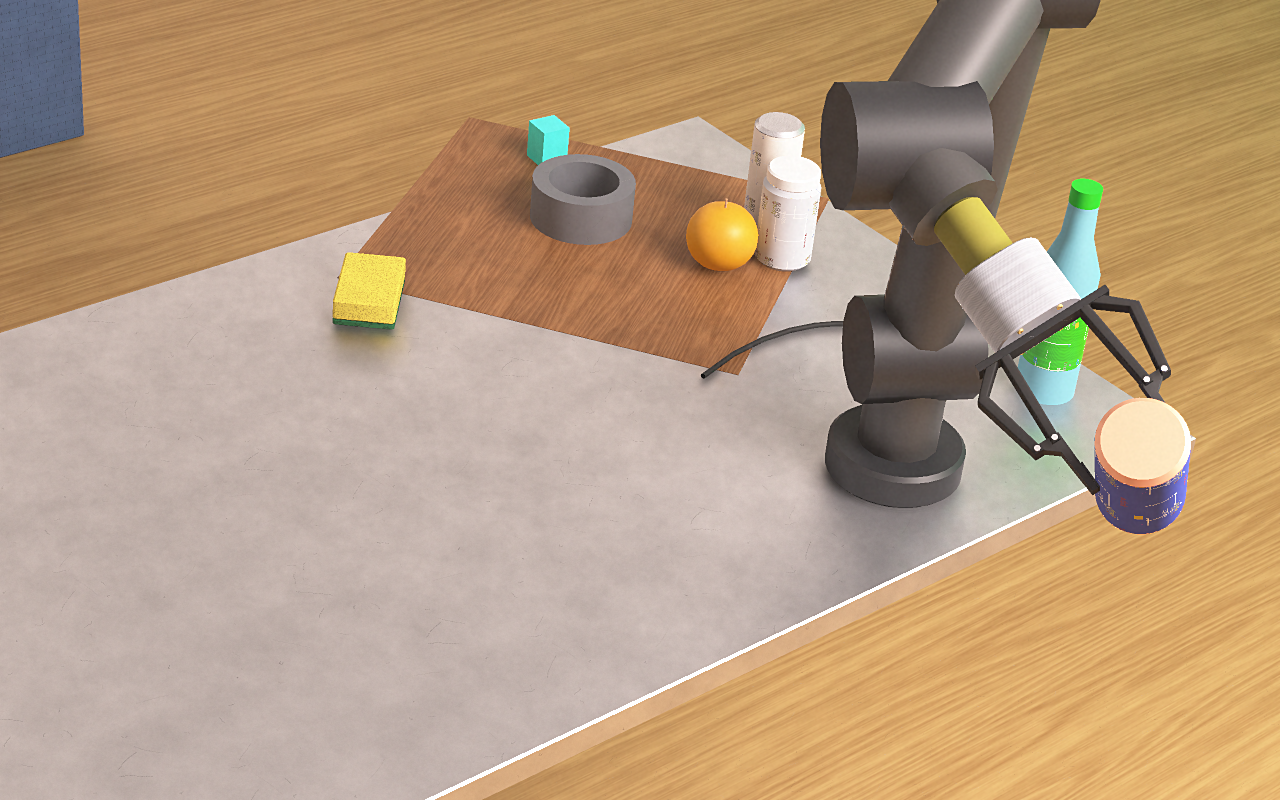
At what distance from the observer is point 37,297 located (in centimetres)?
397.2

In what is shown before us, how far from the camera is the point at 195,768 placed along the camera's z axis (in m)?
1.939

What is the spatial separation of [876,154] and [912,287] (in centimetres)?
34.0

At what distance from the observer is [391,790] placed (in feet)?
6.357

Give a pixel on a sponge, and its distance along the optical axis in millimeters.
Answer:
(369, 291), 2475 millimeters

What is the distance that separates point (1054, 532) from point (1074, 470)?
1915mm

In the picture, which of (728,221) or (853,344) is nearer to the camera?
(853,344)

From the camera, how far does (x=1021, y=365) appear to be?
97.08 inches

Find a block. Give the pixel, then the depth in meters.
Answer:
(547, 139), 2.751 meters

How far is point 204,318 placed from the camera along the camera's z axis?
2463 millimetres

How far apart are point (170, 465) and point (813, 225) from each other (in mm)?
741

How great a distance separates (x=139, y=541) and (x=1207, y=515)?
2.048m

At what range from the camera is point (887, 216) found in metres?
4.423

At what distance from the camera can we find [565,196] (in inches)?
103.36

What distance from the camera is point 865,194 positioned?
1877 mm

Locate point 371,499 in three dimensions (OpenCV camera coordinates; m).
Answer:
(-0.241, 0.089, 2.243)

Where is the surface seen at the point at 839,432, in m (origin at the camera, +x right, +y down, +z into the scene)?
(0.187, 0.030, 2.332)

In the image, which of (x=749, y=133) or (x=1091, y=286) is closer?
(x=1091, y=286)

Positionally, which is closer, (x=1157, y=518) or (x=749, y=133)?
(x=1157, y=518)
